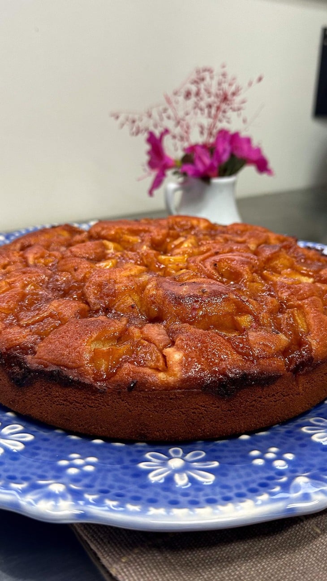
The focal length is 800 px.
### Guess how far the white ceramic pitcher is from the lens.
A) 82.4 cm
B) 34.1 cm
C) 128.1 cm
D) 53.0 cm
A

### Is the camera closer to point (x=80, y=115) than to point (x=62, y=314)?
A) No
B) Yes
A

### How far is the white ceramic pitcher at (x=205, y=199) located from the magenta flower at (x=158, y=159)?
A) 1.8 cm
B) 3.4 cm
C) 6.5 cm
C

